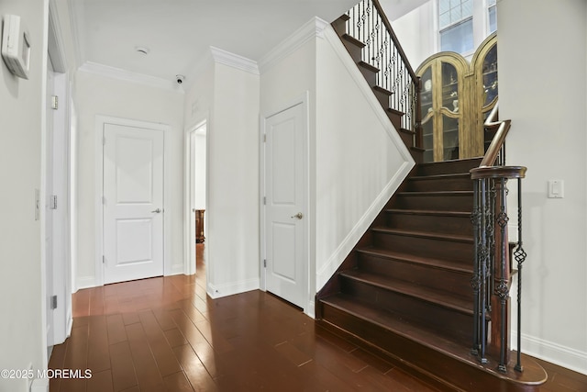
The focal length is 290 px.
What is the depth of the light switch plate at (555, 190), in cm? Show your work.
Edges: (555, 179), (555, 198)
Physical size ≈ 12.5 cm
Size in the image = 198 - 179 = 19 px
Depth = focal length × physical size / size in the image = 290 × 12.5 / 19 = 190.8 cm
